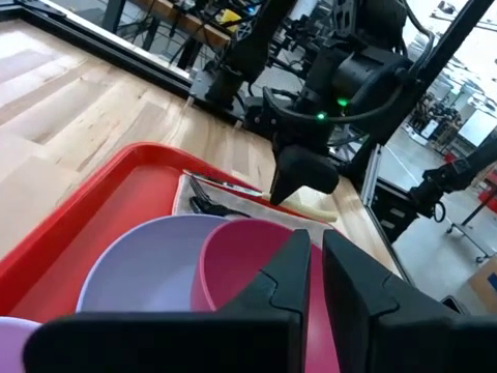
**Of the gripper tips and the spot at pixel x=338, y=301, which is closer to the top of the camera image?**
the gripper tips

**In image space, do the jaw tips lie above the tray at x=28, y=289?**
yes

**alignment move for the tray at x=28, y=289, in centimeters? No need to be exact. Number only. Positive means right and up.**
[-20, -9]

